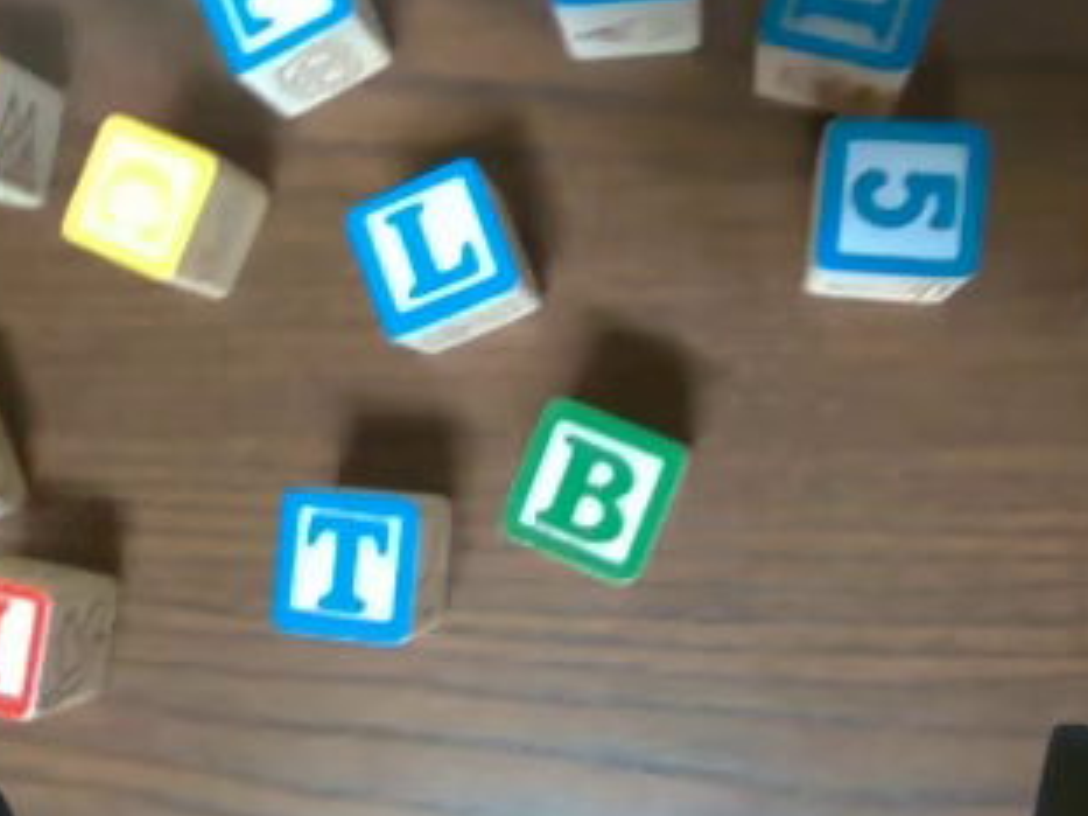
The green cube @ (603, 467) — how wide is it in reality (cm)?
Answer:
2.9 cm
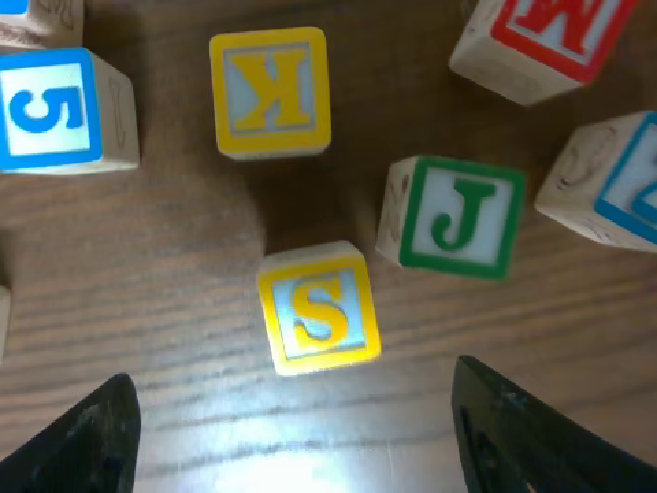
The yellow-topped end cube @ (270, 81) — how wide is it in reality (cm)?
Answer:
3.0 cm
